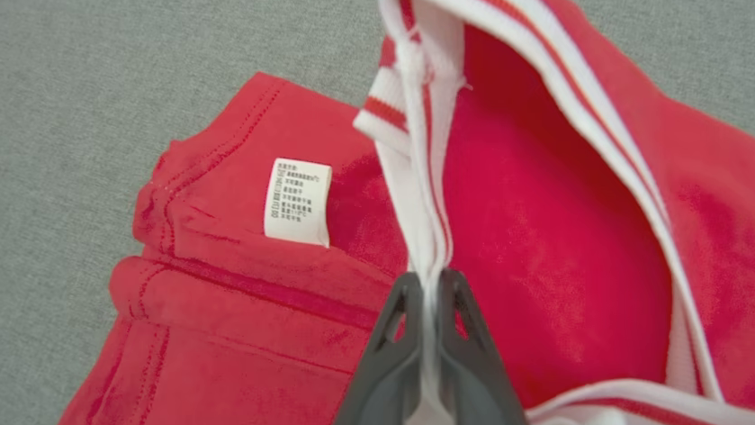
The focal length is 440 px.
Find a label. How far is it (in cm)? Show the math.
Pixel: (301, 178)
Opposite edges: (294, 241), (307, 162)
Apparent size = sqrt((307 - 294)^2 + (241 - 162)^2) = 80 px
Actual size: about 3.0 cm
Distance = focal length * actual size / apparent size = 440 * 3.0 / 80 = 16.5 cm
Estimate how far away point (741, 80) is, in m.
0.203
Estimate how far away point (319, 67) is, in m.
0.223
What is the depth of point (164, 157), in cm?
18.3
